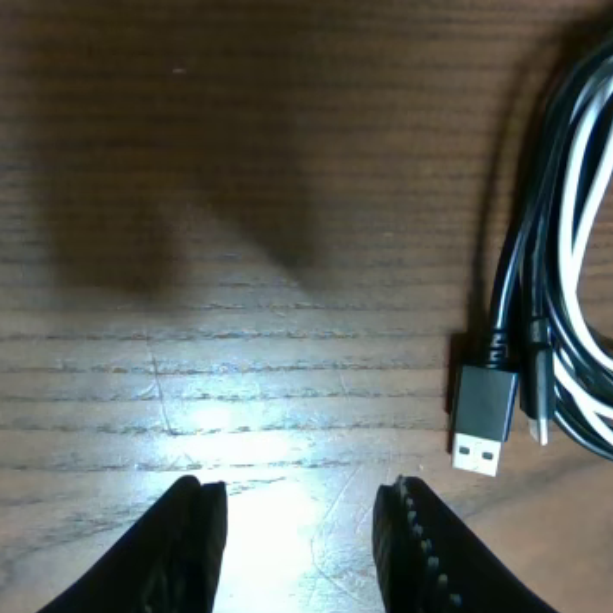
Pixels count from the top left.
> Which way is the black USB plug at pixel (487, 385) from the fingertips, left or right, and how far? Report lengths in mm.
48 mm right
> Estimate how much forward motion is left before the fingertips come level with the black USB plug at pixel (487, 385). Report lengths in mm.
about 48 mm
